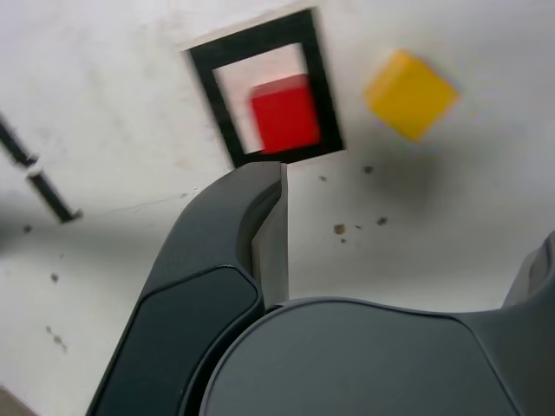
In reality, the red cube at (x=284, y=115) is 1.6 inches wide.
The estimated distance from the yellow cube at (x=410, y=93) to the red cube at (x=284, y=115) is 3.5 inches.
The red cube at (x=284, y=115) has a depth from the camera of 9.1 inches.
